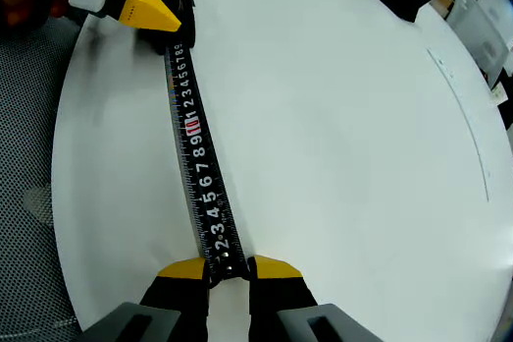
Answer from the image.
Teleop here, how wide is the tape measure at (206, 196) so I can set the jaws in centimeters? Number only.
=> 2.4
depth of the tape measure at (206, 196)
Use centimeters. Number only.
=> 11.9
